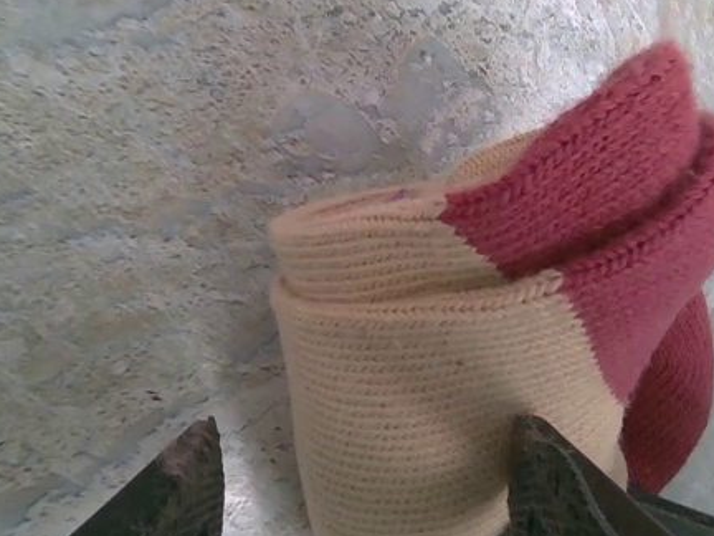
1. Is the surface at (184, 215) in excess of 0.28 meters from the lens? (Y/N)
N
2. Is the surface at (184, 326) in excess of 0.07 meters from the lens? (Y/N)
Y
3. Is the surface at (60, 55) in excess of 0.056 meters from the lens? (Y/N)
Y
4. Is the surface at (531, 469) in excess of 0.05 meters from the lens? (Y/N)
Y
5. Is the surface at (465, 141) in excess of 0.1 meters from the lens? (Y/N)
Y
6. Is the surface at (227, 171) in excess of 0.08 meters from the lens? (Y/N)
Y
